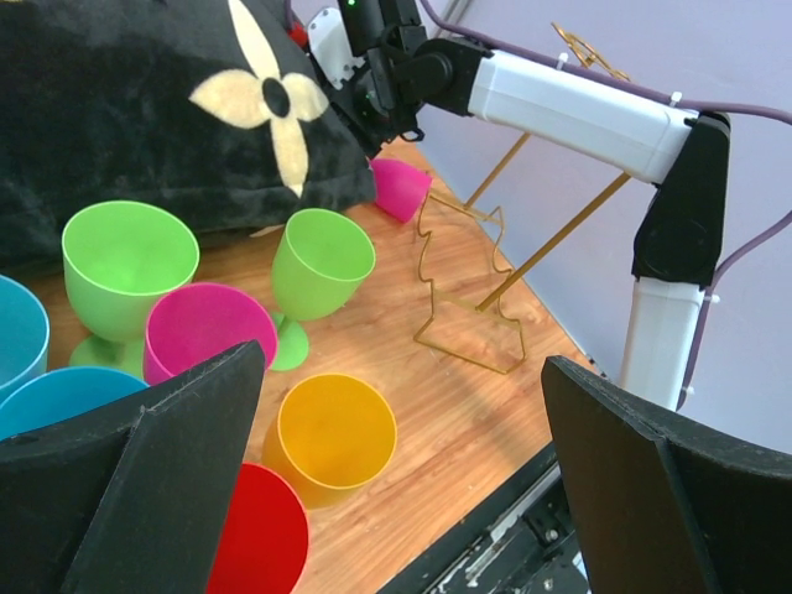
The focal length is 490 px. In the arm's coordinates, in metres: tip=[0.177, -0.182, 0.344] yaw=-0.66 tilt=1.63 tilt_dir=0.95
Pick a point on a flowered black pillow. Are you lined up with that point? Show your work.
Flowered black pillow: at (182, 105)
Where the gripper would land if lowered vertically: (200, 593)
Error right in the picture ≈ -0.141 m
Error up in the picture ≈ 0.282 m
Picture right, in the arm's axes = (cos(yaw), sin(yaw)) = (cos(-0.66), sin(-0.66)) = (0.790, -0.613)
Picture up, in the arm's axes = (-sin(yaw), cos(yaw)) = (0.613, 0.790)
Move = error right · picture right + error up · picture up = -0.141 · (0.790, -0.613) + 0.282 · (0.613, 0.790) = (0.061, 0.309) m
New position = tip + move = (0.177, -0.182) + (0.061, 0.309) = (0.238, 0.127) m
Length of the move = √(0.061² + 0.309²) = 0.315 m
Lined up (within 0.02 m)? 0.315 ≥ 0.02, so no
